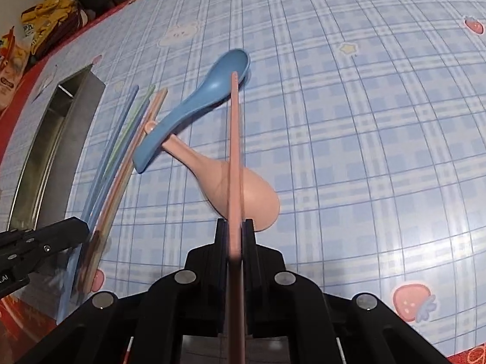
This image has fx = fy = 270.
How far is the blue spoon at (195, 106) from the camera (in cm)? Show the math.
Physical span ≈ 14.6 cm
Edges: (136, 170), (246, 53)
Span in the image = √((246 - 136)² + (170 - 53)²) = 161 px
Distance = focal length · physical span / span in the image = 270 · 14.6 / 161 = 24.5 cm
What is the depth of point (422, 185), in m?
0.143
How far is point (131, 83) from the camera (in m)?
0.322
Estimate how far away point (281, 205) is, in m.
0.177
